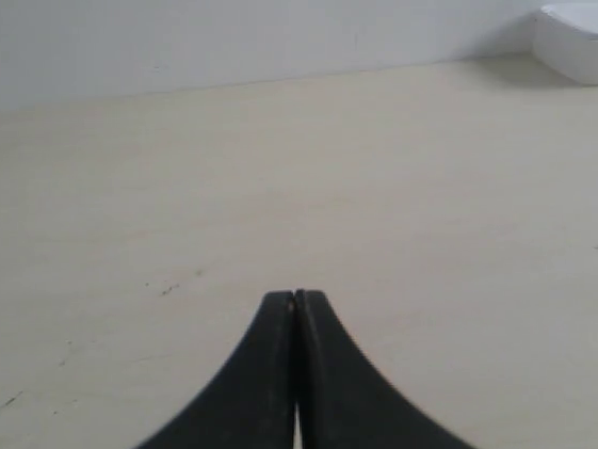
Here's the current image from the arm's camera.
> What distance separates the surface at 229,194 from the white container at 591,43? In meters, please. Answer in a sentence.
From the surface at 229,194 to the white container at 591,43 it is 0.450 m.
> how far away is the white container at 591,43 from the camera in this shot
In meters, please. Answer in a sentence.
The white container at 591,43 appears at a camera distance of 0.594 m.
> Give me the depth of the surface at 146,417. In meters, please. Answer in a sentence.
The surface at 146,417 appears at a camera distance of 0.295 m.
> The surface at 231,31 — depth? In meters, please. Answer in a sentence.
The z-distance from the camera to the surface at 231,31 is 0.618 m.
> From where this photo was taken, how far away is the surface at 174,325? In meters, please. Answer in a sentence.
The surface at 174,325 appears at a camera distance of 0.345 m.
> Which is farther from the spot the photo was taken from, the surface at 328,297 or the surface at 82,128? Answer in a sentence.
Comparing the surface at 328,297 with the surface at 82,128, the object at greater depth is the surface at 82,128.
> How far does the camera sit from the surface at 480,227? In meters, please. Answer in a sentence.
From the lens, the surface at 480,227 is about 0.417 m away.
